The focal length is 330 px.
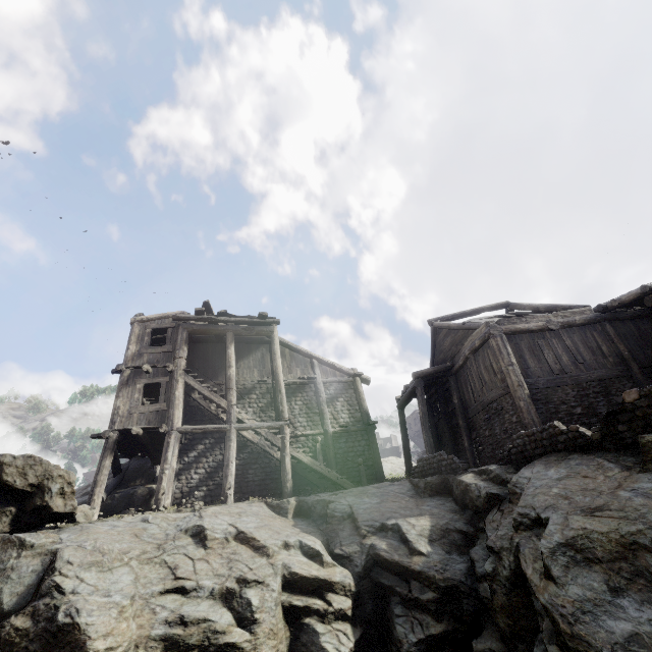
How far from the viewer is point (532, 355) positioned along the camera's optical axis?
13406 millimetres

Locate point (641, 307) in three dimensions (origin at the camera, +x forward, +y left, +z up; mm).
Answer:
(14617, -14138, 845)

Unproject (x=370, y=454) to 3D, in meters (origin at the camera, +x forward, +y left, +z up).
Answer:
(17.42, -2.37, -6.89)

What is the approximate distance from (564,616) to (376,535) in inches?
236

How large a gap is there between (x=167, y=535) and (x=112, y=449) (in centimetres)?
581

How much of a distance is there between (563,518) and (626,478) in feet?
4.55

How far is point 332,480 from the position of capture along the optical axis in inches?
559

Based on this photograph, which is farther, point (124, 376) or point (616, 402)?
point (124, 376)

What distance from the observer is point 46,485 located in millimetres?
8461

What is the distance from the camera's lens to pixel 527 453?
933 centimetres

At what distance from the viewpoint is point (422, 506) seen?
10750 millimetres

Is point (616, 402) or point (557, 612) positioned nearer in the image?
point (557, 612)

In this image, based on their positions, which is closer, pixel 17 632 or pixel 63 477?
pixel 17 632

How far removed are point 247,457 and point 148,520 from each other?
6.83 m

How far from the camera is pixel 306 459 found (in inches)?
564

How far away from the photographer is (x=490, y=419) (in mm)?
14414

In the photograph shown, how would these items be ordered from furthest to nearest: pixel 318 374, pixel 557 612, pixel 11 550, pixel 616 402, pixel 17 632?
1. pixel 318 374
2. pixel 616 402
3. pixel 11 550
4. pixel 17 632
5. pixel 557 612

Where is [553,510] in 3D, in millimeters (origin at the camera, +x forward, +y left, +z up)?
(6270, -4379, -3556)

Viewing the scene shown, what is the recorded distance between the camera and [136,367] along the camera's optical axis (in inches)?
571

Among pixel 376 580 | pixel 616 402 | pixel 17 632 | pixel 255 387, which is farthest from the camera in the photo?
pixel 255 387

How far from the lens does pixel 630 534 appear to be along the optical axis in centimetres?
491

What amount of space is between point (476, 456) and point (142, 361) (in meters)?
16.3

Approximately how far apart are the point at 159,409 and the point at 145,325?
169 inches
